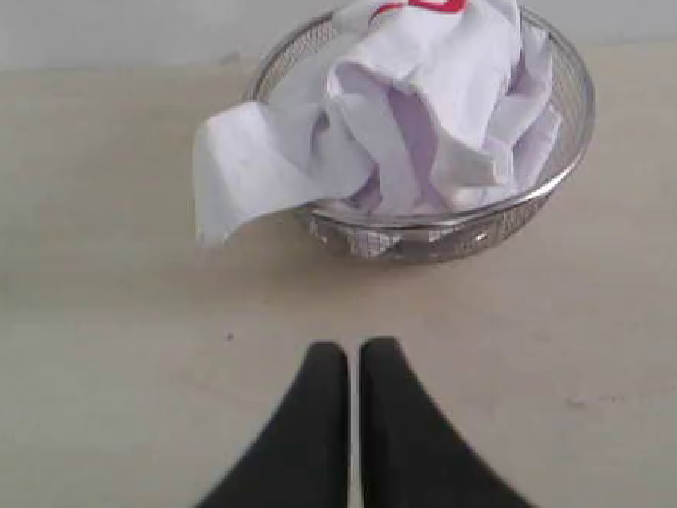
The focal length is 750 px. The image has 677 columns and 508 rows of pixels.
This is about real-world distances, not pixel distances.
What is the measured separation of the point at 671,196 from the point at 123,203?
357mm

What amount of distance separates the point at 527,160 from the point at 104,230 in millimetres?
276

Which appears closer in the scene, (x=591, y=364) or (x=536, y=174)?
(x=591, y=364)

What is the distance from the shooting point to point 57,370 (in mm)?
398

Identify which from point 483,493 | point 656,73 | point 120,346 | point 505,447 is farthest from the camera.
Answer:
point 656,73

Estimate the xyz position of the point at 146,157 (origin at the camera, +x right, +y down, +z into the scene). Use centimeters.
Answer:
(-14.5, -7.3, 56.8)

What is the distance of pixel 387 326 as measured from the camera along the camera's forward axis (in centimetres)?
39.7

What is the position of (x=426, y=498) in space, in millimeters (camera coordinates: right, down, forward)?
(9, 24, 75)

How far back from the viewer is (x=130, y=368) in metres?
0.393

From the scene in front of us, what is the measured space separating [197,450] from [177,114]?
0.349 m

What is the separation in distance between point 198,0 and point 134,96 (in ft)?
0.338

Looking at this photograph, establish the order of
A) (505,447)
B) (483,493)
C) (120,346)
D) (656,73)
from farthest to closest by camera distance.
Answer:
(656,73) → (120,346) → (505,447) → (483,493)

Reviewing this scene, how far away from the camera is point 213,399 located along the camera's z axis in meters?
0.371

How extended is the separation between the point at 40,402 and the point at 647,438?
0.284m

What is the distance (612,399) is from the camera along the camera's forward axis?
13.61 inches

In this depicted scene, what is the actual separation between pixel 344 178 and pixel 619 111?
0.841 ft

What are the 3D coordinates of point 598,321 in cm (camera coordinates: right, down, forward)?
(13.2, 3.4, 38.3)

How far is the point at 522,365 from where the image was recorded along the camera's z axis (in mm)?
366

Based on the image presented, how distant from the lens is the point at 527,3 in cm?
61.7

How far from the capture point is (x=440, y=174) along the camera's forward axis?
15.25 inches

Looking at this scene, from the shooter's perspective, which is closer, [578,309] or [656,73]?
[578,309]

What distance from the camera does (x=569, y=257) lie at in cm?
42.4

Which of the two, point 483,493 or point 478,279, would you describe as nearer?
point 483,493
